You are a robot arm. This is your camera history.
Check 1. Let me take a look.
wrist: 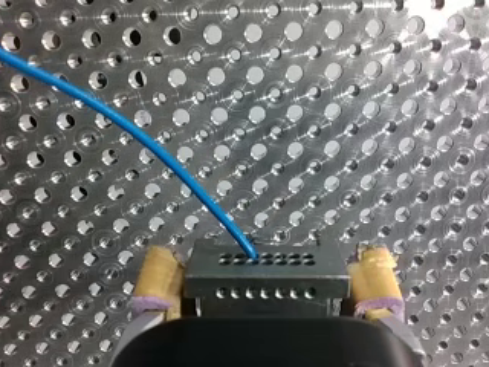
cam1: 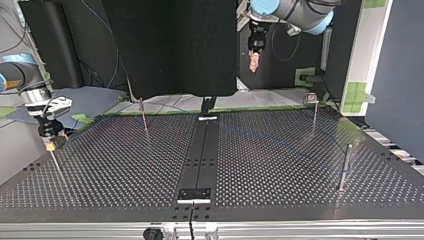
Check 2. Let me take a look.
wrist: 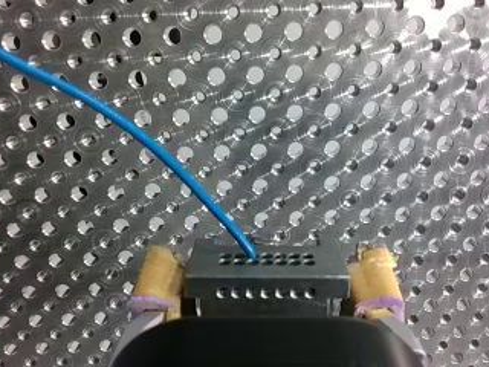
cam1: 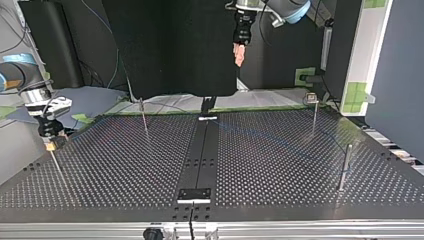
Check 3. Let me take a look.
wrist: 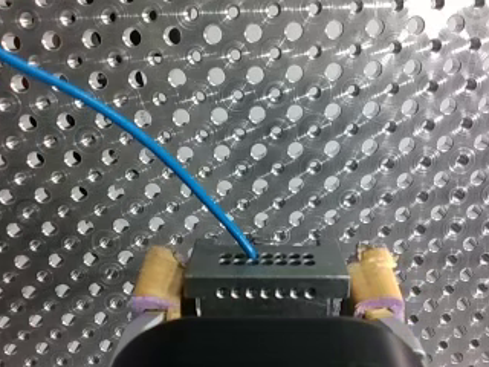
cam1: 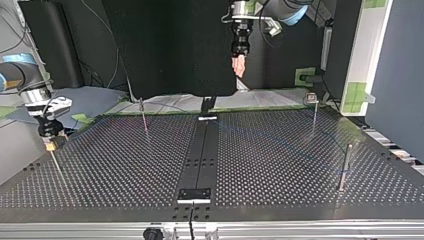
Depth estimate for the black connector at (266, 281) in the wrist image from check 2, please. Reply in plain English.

Its depth is about 11.0 cm.

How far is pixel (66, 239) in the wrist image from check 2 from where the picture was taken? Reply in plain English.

It's 26.8 cm away.

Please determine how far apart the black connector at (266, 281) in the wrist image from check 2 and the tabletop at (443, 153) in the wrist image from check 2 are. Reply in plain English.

I get 18.4 cm.

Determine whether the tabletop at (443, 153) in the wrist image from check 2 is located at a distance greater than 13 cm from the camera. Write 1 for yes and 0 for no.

1

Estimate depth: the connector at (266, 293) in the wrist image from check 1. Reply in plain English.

It's about 10.9 cm away.

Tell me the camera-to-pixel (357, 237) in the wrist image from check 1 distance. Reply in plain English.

It's 26.8 cm away.

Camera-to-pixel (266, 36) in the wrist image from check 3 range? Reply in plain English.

23.4 cm.

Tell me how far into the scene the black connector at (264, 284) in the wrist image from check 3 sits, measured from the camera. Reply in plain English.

About 11.0 cm.

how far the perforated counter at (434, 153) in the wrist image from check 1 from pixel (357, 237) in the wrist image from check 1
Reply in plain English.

Around 6.4 cm.

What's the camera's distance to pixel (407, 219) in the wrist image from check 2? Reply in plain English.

Roughly 26.4 cm from the viewpoint.

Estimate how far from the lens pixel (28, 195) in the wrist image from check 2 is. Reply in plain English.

Approximately 26.1 cm.

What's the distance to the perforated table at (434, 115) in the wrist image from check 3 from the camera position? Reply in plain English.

About 24.8 cm from the camera.

